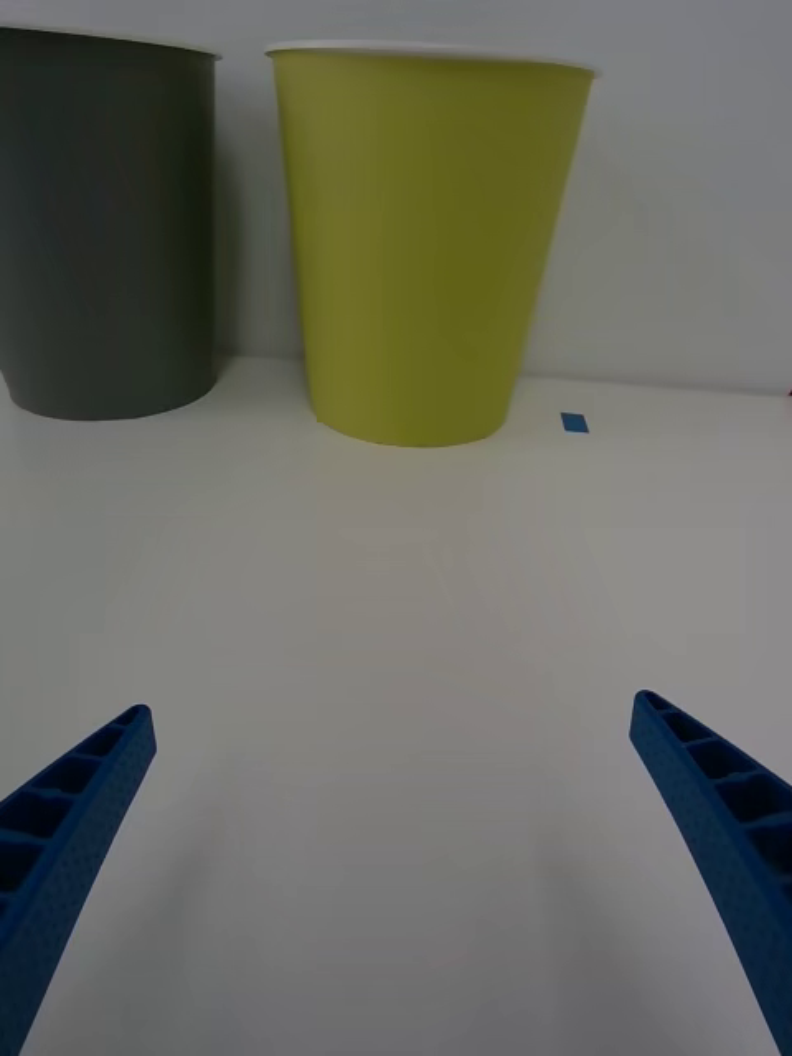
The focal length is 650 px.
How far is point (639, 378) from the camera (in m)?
0.602
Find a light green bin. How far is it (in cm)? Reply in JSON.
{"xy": [419, 248], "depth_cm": 37.6}
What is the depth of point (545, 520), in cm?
38.3
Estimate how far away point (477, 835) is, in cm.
21.2
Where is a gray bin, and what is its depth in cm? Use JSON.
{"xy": [108, 230], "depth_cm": 40.5}
